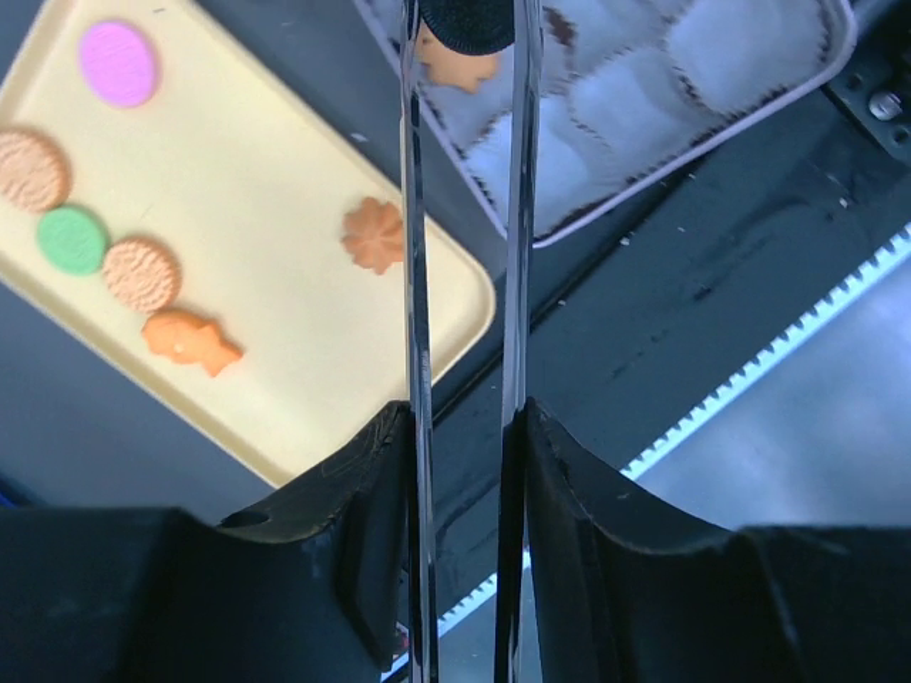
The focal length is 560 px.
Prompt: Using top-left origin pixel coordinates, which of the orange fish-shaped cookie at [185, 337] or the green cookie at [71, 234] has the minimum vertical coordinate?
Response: The green cookie.

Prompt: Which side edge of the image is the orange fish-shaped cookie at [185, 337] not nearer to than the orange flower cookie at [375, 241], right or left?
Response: Right.

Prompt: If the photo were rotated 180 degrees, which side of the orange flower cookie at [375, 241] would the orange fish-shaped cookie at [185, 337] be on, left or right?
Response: Right.

